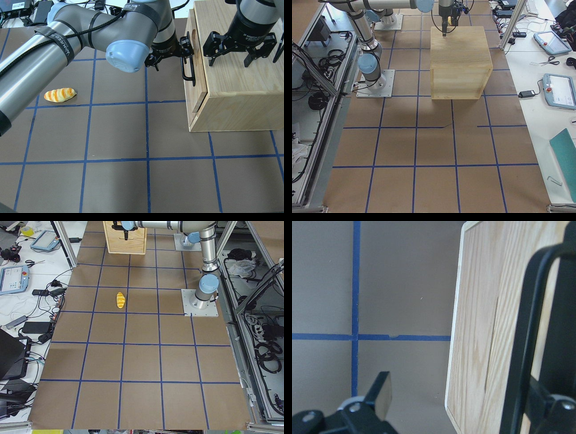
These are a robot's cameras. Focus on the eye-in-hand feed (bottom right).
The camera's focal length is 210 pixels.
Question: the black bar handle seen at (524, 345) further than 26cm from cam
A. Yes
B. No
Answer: B

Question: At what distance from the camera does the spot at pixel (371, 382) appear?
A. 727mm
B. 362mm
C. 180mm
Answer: B

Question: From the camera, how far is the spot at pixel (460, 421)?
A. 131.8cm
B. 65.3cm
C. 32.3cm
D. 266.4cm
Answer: C

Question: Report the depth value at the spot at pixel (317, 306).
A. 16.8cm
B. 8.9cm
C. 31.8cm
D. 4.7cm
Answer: C

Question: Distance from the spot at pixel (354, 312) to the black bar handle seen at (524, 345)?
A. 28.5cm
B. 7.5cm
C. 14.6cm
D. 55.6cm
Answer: A

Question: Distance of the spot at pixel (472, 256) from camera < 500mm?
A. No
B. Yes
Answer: B

